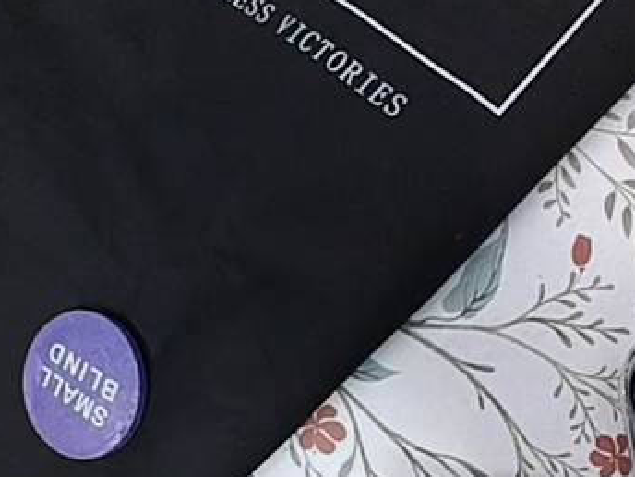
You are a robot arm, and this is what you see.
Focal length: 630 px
From the lens, the surface at [528, 272] is about 17.6 cm away.
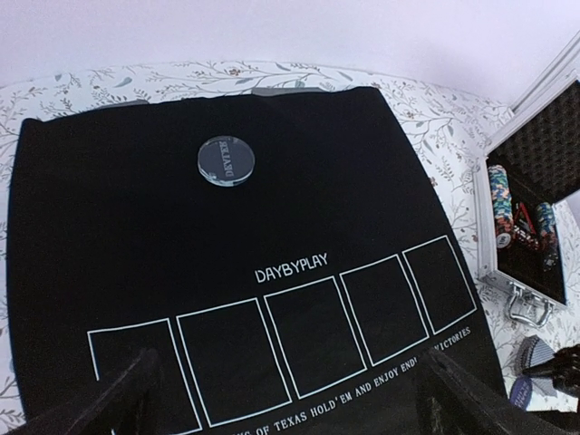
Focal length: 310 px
From the lens, the surface at [95, 279] is about 22.4 cm away.
